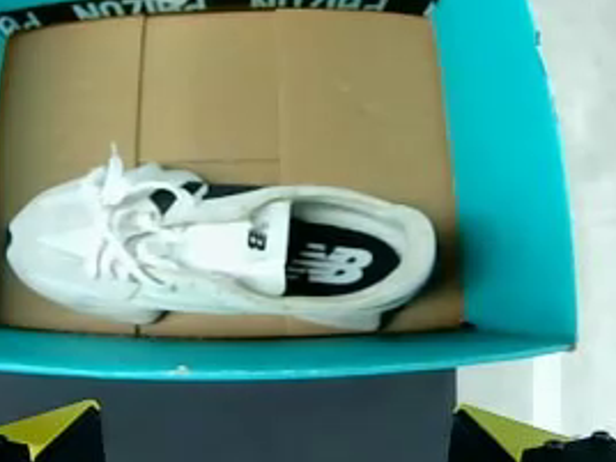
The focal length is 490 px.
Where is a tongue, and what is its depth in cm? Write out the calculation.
Position in the image: (247, 249)
Edge pixels: (181, 239), (286, 248)
Span in the image = √((286 - 181)² + (248 - 239)²) = 105 px
True span ≈ 6.1 cm
Depth = focal length · true span / span in the image = 490 · 6.1 / 105 = 28.5 cm
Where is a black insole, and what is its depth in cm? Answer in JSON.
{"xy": [334, 260], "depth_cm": 32.1}
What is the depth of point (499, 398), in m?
1.13
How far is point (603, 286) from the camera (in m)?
1.17
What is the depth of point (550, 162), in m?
0.24
